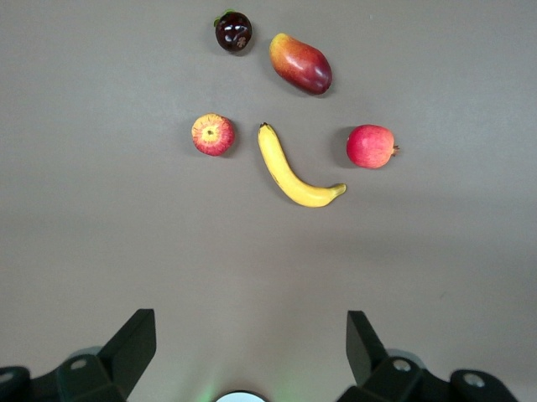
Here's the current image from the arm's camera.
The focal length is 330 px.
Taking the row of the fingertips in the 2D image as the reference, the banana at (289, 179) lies above it.
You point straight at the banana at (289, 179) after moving 0.04 m right and 0.07 m up.
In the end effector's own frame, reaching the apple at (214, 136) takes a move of 0.08 m left, 0.14 m up and 0.39 m forward.
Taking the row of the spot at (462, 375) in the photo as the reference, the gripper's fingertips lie above it.
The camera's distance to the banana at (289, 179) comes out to 0.58 m.
